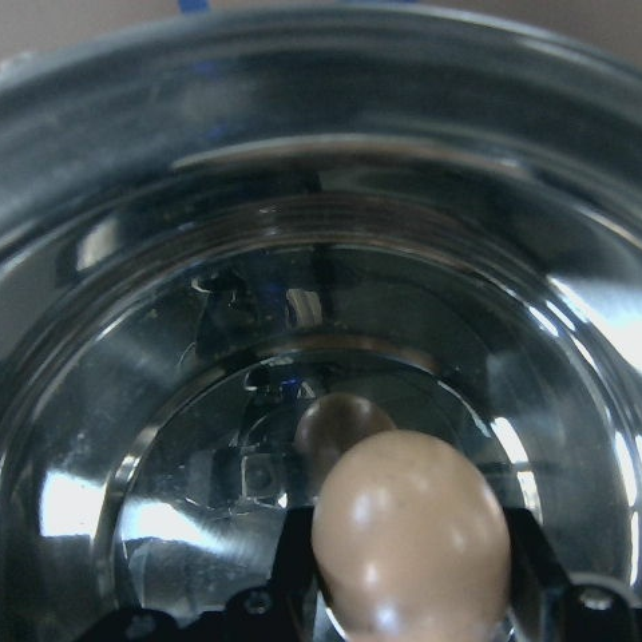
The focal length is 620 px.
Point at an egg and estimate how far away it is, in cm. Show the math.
Pixel: (411, 541)
Edges: (312, 535), (508, 535)
Span in the image = 508 − 312 = 196 px
Physical span ≈ 4.4 cm
Depth = focal length × physical span / span in the image = 620 × 4.4 / 196 = 13.9 cm
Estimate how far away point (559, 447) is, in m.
0.204
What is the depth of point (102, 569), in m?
0.187
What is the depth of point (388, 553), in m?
0.131
